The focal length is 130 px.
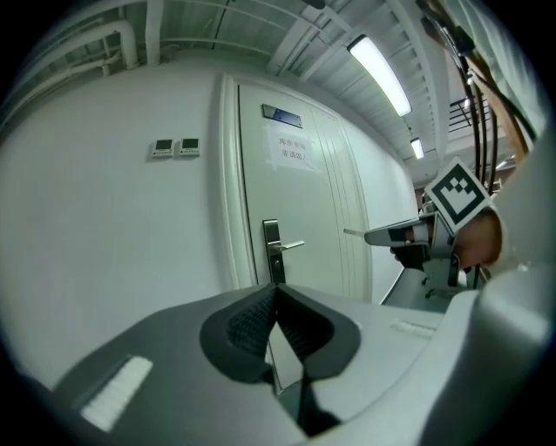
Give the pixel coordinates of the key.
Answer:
[353,232]

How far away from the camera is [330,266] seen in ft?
2.346

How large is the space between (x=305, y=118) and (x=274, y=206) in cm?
70.2

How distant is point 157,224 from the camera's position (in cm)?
35.9

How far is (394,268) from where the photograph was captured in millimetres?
1328

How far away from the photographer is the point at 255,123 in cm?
57.1

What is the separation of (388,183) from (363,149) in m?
0.685

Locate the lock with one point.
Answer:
(274, 259)

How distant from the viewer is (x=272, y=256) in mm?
541

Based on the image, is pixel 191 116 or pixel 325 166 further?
pixel 325 166

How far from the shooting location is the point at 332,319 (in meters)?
0.057

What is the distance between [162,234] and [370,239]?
0.580 meters

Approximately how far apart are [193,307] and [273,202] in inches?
21.01

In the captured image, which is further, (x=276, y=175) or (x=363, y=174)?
(x=363, y=174)

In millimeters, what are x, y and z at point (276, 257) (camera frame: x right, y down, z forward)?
(-6, 149, 548)

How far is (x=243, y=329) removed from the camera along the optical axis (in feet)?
0.209

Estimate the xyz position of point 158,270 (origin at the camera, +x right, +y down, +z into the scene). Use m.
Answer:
(-0.412, 0.163, 0.344)

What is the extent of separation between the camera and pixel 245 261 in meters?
0.490

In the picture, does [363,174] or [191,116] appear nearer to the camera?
[191,116]
